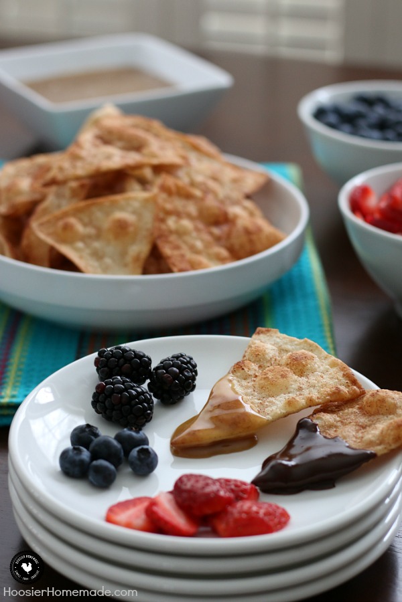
How long is the blackberry @ 123,402?
=> Around 2.7 cm.
From this vantage point, how far off is the sliced strawberry @ 249,519?
=> Around 41.8 cm.
Length of the melted chocolate pool?
=> Around 4.9 cm.
I'm about to grab the blackberry @ 123,402. How wide is it?
=> Around 1.8 cm.
Sanity check: how long is the sliced strawberry @ 249,519 really?
=> Around 2.9 cm.
Camera-wise, the caramel sauce in dish @ 95,84 or the blackberry @ 123,402, which is closer?
=> The blackberry.
